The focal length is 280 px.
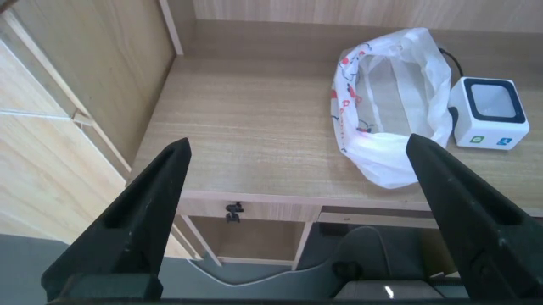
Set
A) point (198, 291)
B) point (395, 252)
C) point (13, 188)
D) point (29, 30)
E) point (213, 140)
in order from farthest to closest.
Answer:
1. point (395, 252)
2. point (198, 291)
3. point (13, 188)
4. point (213, 140)
5. point (29, 30)

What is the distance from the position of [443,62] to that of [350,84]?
7.35 inches

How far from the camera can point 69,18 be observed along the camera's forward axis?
33.6 centimetres

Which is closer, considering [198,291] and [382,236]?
[198,291]

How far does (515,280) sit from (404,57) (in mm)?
614

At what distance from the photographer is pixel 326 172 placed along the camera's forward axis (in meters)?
0.46

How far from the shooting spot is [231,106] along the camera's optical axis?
1.762 feet

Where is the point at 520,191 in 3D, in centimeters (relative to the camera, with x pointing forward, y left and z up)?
(45.5, -40.1, -5.3)

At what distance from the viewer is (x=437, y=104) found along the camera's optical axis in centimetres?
50.0

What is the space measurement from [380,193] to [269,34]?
457 millimetres

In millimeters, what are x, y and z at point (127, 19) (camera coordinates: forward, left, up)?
(448, 234, 226)

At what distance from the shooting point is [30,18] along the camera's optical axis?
288mm

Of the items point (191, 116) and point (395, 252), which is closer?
point (191, 116)

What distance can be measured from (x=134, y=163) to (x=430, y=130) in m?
0.51

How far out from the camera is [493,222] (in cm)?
8.3

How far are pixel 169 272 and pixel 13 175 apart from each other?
2.116 ft

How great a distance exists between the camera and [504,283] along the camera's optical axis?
76 mm

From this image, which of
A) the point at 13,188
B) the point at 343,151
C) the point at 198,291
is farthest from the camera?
the point at 198,291

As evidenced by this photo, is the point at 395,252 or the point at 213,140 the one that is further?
the point at 395,252

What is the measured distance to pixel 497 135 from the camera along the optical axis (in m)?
0.47

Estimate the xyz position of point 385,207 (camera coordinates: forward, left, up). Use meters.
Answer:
(0.448, -0.180, -0.077)

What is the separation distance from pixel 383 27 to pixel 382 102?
0.27m

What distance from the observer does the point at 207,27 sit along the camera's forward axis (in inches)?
26.75
